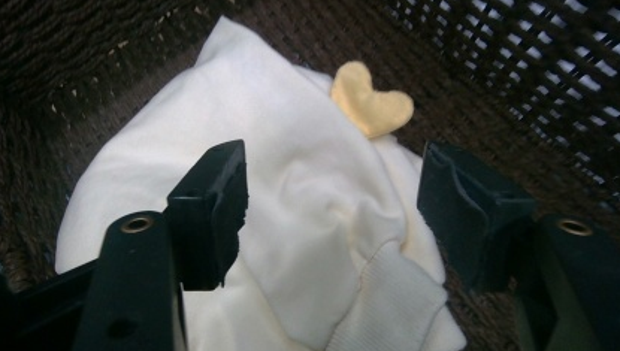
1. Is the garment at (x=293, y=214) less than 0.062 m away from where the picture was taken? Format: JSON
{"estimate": false}
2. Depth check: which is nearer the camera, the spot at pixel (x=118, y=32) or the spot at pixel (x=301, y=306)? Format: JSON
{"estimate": "spot at pixel (x=301, y=306)"}
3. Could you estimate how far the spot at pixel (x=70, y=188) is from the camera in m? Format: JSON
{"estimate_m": 0.221}
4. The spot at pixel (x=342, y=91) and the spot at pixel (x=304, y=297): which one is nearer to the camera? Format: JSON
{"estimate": "spot at pixel (x=304, y=297)"}
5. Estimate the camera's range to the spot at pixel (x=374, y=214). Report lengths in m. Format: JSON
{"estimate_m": 0.143}
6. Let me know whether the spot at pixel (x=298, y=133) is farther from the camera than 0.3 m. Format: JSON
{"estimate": false}
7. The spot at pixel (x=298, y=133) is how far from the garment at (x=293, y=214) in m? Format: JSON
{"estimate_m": 0.042}
